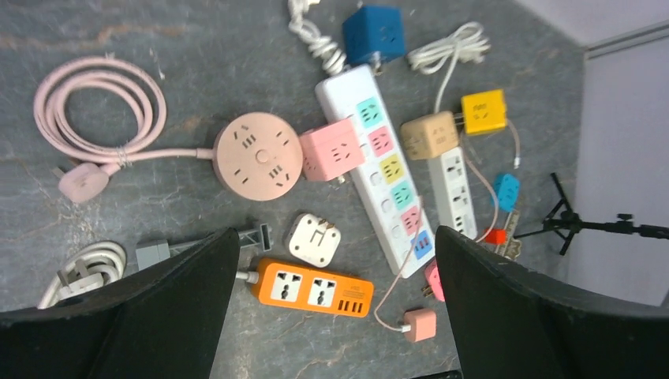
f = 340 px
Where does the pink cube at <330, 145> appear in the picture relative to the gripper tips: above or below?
above
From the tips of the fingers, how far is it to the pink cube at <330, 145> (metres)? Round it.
0.26
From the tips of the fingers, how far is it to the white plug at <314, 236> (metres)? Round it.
0.29
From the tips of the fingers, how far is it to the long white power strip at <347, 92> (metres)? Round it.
0.33
